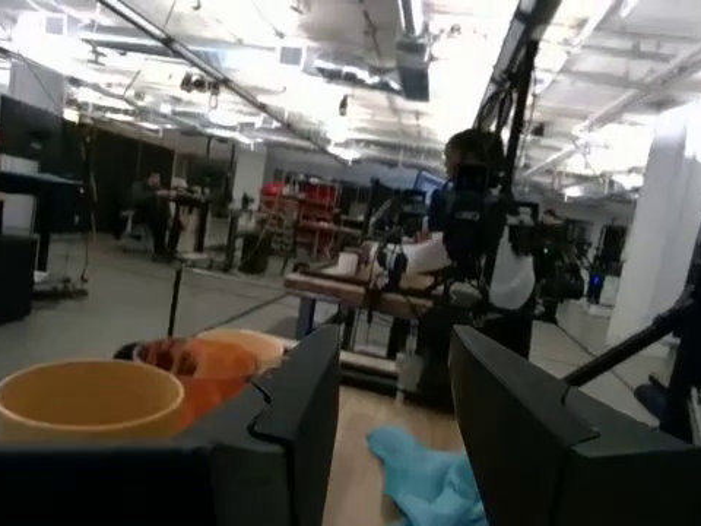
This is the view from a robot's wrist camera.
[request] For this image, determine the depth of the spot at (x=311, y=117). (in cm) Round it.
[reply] 542 cm
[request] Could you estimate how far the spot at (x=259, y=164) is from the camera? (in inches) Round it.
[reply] 215 in
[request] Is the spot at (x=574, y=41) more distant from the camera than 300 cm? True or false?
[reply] true
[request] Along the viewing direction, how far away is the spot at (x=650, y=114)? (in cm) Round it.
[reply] 456 cm
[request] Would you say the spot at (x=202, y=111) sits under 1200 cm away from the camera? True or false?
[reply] true
